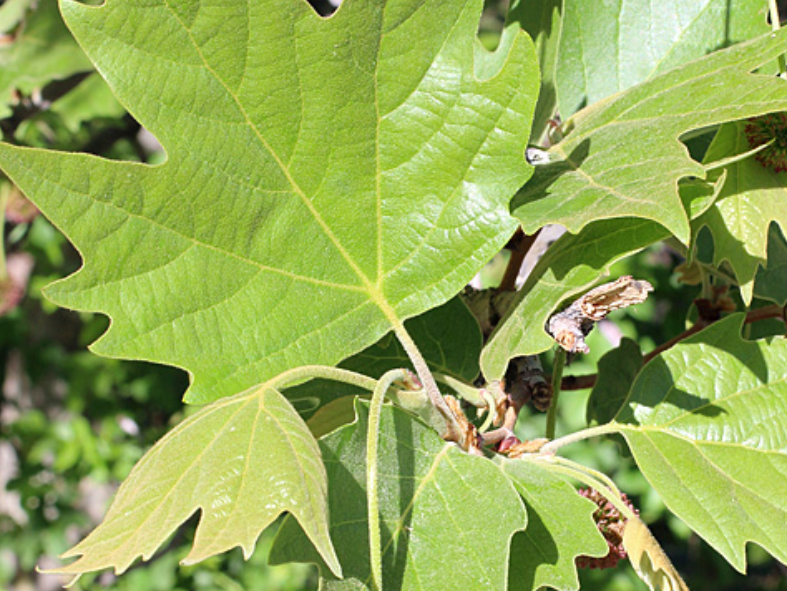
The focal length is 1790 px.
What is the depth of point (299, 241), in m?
0.408
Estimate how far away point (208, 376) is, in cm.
39.6
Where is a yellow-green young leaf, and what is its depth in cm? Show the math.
Location: (216, 483)
Edge pixels: (67, 553), (316, 444)
Size in the image = sqrt((316 - 67)^2 + (553 - 444)^2) = 272 px
True size ≈ 5.5 cm
Depth = focal length * true size / size in the image = 1790 * 5.5 / 272 = 36.2 cm
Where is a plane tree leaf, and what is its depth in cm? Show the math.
Location: (286, 148)
Edge pixels: (62, 302), (480, 9)
Size in the image = sqrt((480 - 62)^2 + (302 - 9)^2) = 510 px
True size ≈ 11.4 cm
Depth = focal length * true size / size in the image = 1790 * 11.4 / 510 = 40.0 cm
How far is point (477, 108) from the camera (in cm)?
40.9
